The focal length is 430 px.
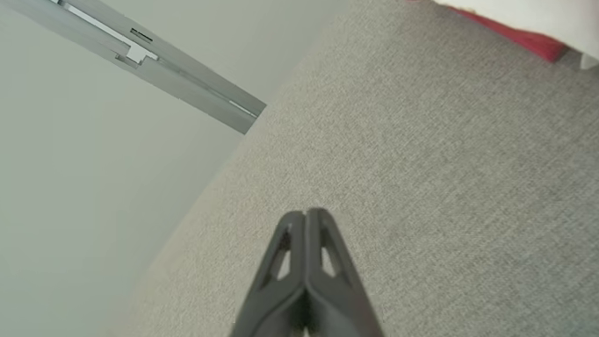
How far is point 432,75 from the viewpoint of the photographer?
23.4 cm

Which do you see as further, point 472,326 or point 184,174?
point 184,174

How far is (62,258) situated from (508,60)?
3.148ft

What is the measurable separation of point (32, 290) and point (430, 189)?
3.328 ft

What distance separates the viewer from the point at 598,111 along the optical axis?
0.514 ft

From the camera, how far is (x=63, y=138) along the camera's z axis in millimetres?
775

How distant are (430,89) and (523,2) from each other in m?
0.081

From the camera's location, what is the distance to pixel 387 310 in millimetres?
187

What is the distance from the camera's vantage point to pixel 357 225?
22.6cm

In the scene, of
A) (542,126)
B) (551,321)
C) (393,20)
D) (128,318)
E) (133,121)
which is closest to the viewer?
(551,321)

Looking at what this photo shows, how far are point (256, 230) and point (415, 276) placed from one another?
0.148 metres

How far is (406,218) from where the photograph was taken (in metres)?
0.202

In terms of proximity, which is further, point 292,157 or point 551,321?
point 292,157

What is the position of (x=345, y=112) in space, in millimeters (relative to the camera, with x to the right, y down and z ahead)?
(31, -36, 289)

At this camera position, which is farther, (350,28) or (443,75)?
(350,28)

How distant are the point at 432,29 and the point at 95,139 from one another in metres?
0.697

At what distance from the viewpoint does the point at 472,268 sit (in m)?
0.166

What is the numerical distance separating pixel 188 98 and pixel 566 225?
0.708 metres

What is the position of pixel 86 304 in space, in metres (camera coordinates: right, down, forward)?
(-0.494, 0.316, 0.983)

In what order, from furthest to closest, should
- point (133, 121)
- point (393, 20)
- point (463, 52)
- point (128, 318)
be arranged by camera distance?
point (133, 121) > point (128, 318) > point (393, 20) > point (463, 52)

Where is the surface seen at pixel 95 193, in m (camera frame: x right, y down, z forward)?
(-0.400, 0.050, 0.843)

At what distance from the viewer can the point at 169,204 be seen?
0.887 meters

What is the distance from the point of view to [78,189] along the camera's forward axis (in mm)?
832
